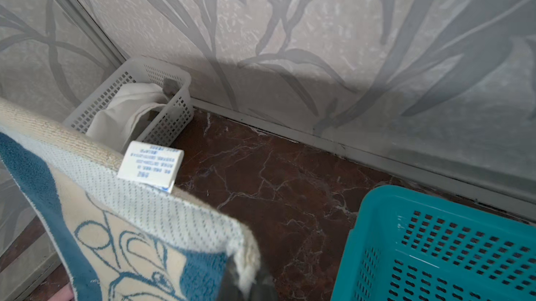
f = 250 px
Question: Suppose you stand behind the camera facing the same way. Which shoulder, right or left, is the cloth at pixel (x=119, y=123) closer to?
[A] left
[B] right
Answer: A

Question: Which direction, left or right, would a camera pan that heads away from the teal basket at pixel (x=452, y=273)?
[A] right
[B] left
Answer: B

